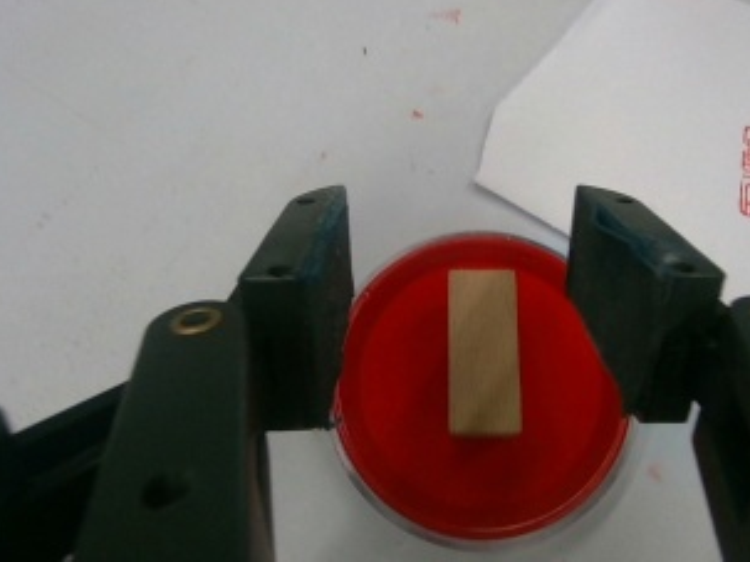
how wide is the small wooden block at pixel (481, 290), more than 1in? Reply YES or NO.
NO

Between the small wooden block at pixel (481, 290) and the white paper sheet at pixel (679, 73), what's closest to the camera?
The nearer one is the small wooden block.

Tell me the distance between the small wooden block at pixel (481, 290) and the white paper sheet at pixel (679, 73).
I get 116mm.

